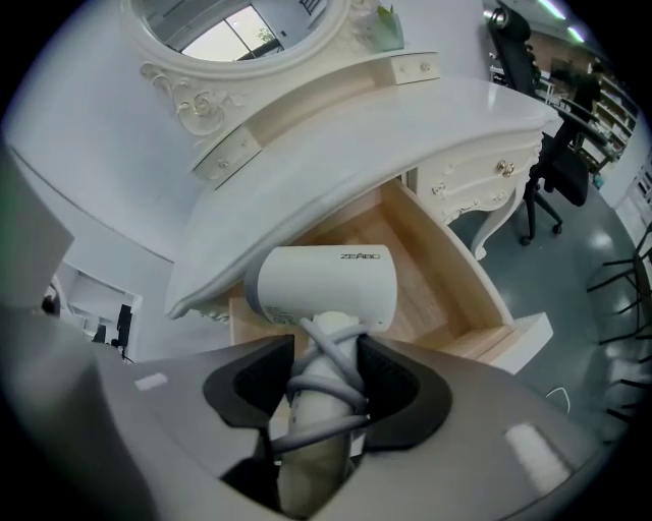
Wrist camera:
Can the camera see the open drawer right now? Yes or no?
Yes.

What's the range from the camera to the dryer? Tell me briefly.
The distance between the lens and the dryer is 9.5cm.

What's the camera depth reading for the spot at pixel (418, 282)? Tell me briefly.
In this image, the depth of the spot at pixel (418, 282) is roughly 19.5cm.

